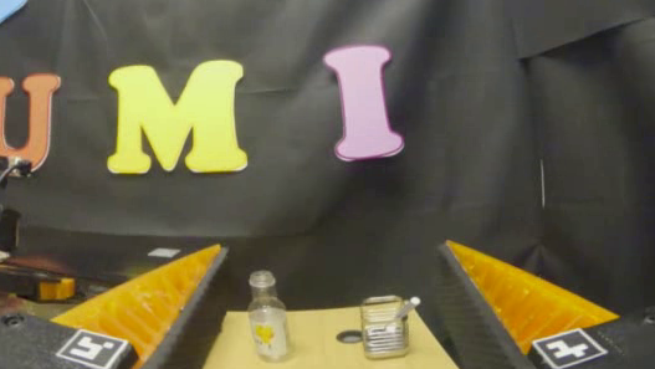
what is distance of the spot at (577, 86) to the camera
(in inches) approximately 29.9 in
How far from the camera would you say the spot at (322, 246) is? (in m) approximately 0.952 m
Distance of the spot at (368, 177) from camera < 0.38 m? no
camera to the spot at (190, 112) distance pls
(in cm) approximately 90.6 cm
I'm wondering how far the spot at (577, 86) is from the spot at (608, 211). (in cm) approximately 32.7 cm
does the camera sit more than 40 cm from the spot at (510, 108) yes
